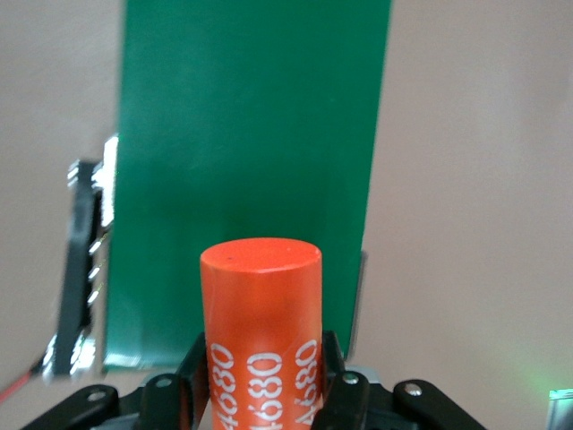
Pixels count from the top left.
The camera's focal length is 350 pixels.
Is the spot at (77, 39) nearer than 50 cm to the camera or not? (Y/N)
Y
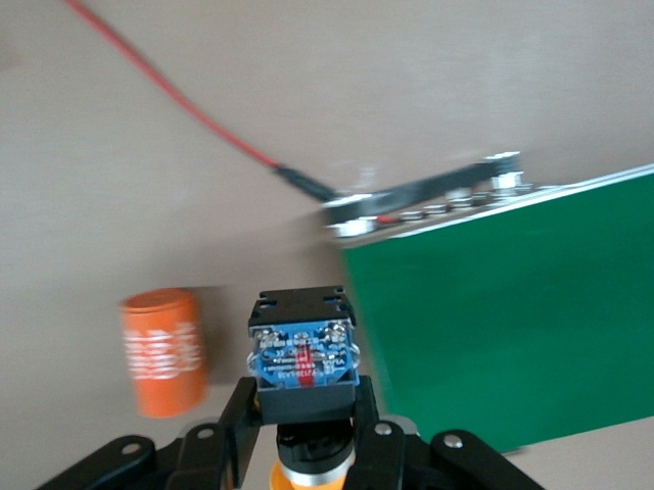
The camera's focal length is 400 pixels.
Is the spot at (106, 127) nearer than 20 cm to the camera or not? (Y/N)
N
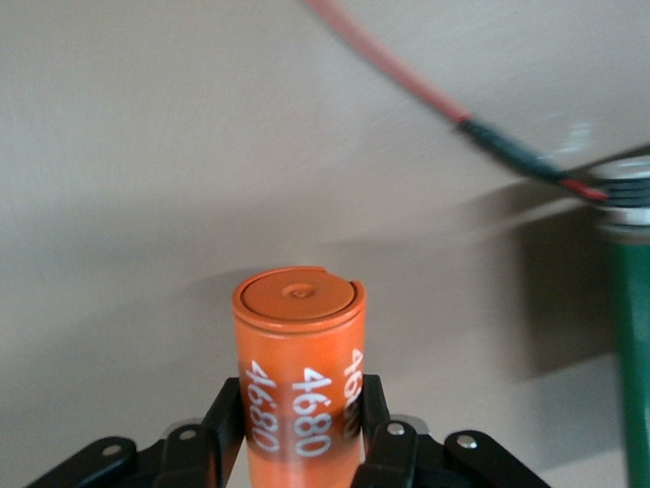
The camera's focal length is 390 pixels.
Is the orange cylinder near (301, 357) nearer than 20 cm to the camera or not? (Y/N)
Y
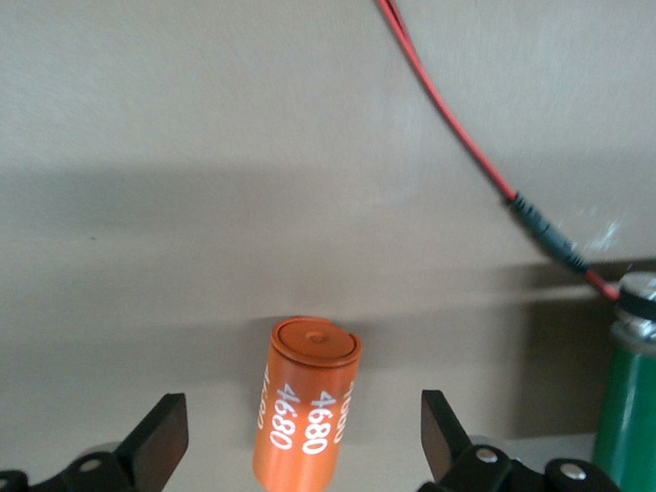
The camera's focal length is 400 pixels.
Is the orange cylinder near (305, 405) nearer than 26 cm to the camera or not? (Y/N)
Y
